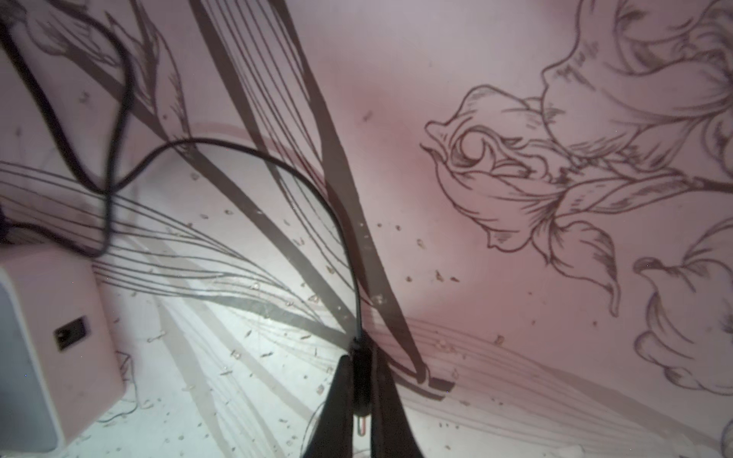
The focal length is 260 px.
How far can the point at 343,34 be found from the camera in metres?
0.08

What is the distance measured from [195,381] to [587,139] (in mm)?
162

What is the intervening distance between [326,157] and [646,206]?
0.325 feet

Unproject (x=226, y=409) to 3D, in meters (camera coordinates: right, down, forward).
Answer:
(-0.056, 0.074, 0.108)

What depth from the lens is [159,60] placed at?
83 mm

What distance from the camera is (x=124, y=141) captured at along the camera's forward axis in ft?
0.29

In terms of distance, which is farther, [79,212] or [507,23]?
[79,212]

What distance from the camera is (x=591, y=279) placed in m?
0.08

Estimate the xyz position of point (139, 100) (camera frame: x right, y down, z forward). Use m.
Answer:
(-0.073, -0.038, 0.086)

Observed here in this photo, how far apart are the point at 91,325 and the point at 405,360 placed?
12.1 centimetres

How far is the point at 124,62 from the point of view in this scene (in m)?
0.08

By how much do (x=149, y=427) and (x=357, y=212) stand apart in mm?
131

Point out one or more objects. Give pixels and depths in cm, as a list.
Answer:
- plug (362, 381): 9.2 cm
- small dark rectangular port (71, 332): 9.4 cm

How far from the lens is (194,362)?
105 mm

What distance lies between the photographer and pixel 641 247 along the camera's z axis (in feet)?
0.27

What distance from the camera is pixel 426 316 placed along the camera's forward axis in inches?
3.61
